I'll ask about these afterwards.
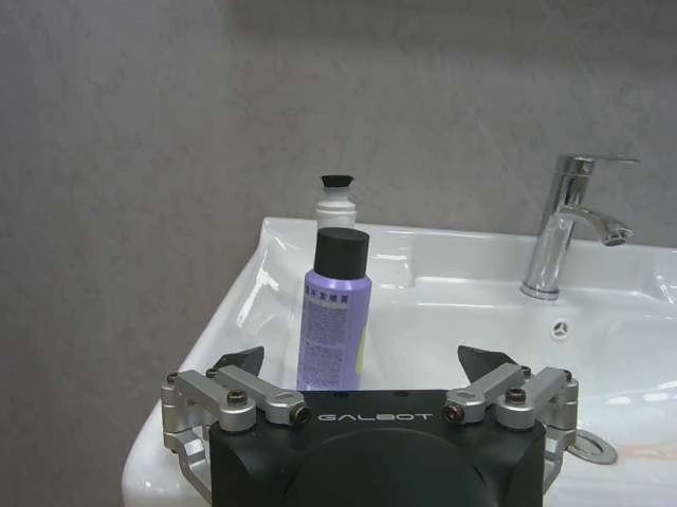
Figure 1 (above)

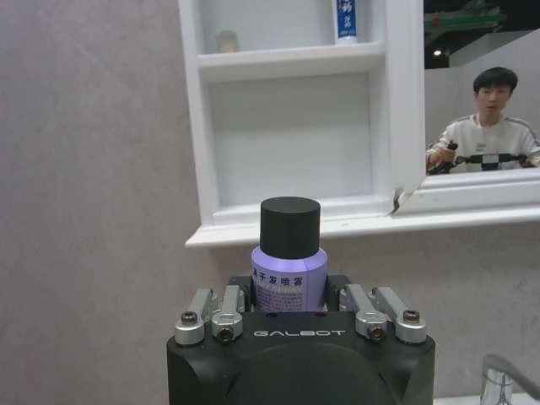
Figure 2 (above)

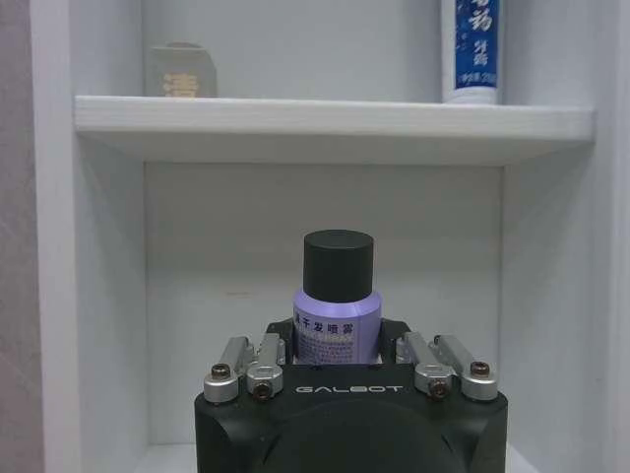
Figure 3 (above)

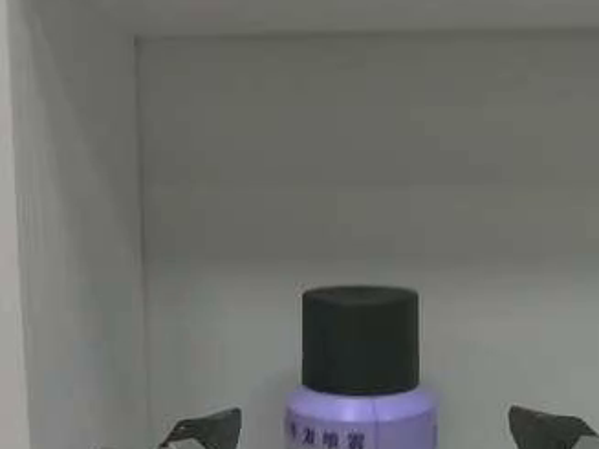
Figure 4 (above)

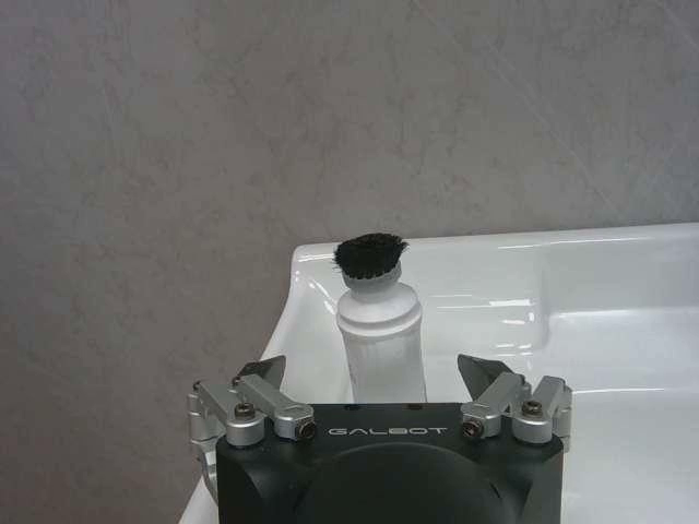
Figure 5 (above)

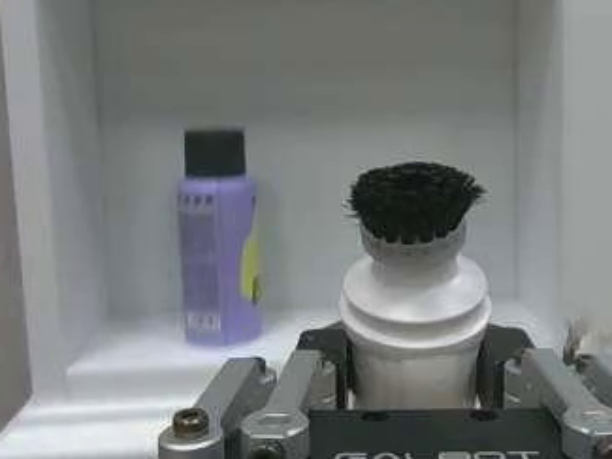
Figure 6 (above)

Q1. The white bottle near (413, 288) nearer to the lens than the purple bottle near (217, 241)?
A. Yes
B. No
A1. A

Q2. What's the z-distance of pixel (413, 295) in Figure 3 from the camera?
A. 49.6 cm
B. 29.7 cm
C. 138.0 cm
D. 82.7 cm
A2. B

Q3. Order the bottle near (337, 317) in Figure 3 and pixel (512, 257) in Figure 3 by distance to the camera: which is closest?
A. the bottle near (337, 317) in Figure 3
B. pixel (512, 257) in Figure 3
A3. A

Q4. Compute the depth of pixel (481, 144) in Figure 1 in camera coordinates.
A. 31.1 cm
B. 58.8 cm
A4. B

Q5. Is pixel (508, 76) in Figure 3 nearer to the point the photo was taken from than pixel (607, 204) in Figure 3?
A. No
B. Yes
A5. A

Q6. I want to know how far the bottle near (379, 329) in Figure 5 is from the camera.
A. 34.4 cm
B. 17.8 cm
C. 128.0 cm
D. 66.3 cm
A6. B

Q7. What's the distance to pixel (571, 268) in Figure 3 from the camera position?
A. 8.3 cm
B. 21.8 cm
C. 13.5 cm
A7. B

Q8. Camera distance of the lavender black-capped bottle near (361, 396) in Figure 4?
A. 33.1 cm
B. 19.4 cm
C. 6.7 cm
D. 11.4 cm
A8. B

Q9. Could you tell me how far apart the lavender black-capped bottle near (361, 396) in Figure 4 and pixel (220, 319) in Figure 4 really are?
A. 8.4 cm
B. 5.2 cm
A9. A

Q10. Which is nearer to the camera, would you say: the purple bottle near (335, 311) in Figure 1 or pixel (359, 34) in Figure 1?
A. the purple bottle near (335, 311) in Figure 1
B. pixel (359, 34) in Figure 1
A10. A

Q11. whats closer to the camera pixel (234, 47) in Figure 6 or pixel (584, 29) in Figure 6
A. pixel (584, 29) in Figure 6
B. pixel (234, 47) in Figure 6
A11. A

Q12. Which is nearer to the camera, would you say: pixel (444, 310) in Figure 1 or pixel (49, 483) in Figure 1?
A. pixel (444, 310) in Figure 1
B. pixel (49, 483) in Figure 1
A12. A

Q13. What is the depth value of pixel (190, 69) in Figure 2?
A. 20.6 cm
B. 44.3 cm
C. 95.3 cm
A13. B

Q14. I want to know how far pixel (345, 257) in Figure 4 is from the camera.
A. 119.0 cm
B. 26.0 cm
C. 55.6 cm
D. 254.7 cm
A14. B

